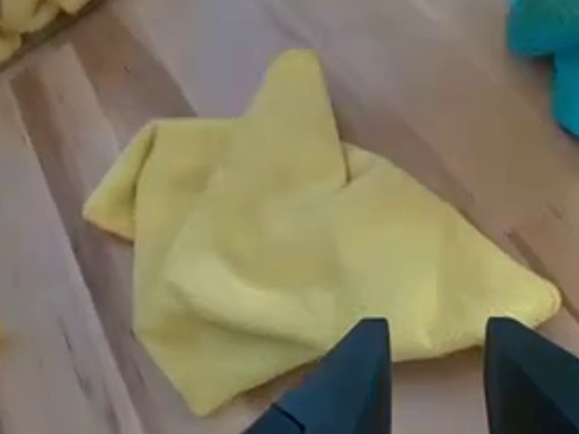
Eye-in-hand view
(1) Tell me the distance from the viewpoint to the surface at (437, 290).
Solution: 26.8 centimeters
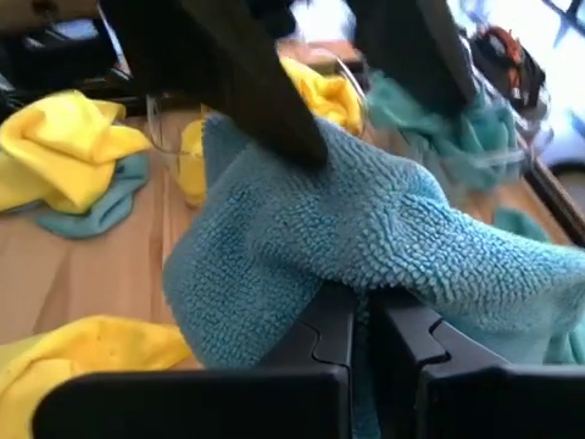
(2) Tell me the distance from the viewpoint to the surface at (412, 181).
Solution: 9.8 centimeters
